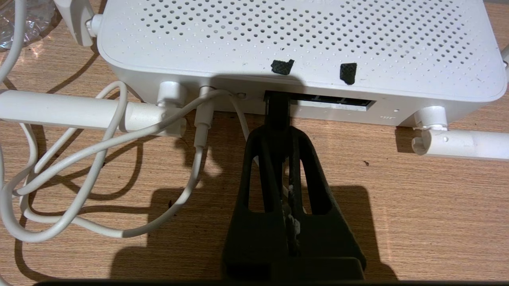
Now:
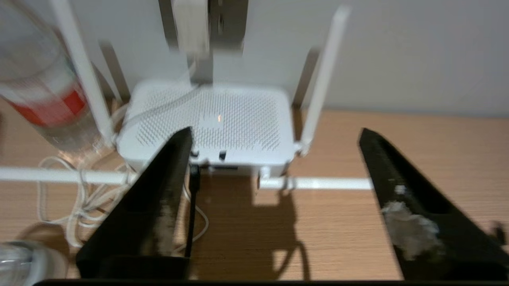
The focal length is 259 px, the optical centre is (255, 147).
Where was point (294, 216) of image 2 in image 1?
hidden
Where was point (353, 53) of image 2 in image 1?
out of view
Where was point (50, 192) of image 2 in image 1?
out of view
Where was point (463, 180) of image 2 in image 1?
out of view
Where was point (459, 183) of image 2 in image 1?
out of view
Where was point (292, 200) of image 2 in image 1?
hidden
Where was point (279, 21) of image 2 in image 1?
out of view
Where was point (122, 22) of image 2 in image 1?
out of view
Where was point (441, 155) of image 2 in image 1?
out of view
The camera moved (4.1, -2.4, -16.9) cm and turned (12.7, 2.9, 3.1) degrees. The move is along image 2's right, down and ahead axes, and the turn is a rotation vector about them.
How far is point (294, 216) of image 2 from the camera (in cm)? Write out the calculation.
Match in image 1: hidden, so can't triangulate
Depth ≈ 33.2 cm
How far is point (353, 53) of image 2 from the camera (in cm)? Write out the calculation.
Match in image 1: out of view, so can't triangulate
Depth ≈ 35.3 cm
